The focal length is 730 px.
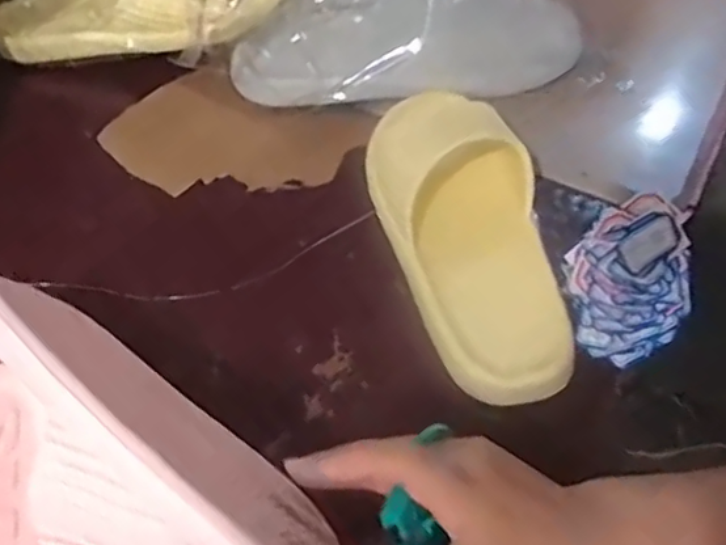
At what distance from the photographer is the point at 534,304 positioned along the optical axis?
0.444 metres

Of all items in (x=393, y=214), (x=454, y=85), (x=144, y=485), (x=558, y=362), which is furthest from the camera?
(x=454, y=85)

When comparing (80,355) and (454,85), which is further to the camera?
(454,85)

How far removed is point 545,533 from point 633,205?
20.3 cm

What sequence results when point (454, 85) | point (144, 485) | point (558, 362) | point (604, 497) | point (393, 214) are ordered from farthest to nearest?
point (454, 85) → point (393, 214) → point (558, 362) → point (604, 497) → point (144, 485)

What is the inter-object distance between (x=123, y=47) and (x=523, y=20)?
1.047 ft

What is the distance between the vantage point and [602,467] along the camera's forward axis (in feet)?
3.896

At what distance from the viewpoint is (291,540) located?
0.315 metres

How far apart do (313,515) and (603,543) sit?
0.135 metres

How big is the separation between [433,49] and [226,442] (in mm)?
333

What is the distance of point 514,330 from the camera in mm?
436

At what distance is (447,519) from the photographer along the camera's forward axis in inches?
12.13

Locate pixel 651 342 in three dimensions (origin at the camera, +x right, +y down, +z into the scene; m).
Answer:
(0.169, 0.041, 0.429)

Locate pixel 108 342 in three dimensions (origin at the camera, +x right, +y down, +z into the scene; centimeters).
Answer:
(-15.0, 4.1, 43.3)

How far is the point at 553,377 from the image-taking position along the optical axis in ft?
1.384

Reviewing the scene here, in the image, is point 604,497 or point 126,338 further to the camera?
point 126,338

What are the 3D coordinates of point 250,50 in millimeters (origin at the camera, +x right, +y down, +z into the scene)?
(-88, -175, 576)

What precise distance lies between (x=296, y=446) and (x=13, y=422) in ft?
0.521

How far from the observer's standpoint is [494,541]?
311mm

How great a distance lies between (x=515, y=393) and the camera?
417 millimetres

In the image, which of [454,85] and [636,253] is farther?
[454,85]

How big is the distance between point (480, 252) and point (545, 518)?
17.8 centimetres

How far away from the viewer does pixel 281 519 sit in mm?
331
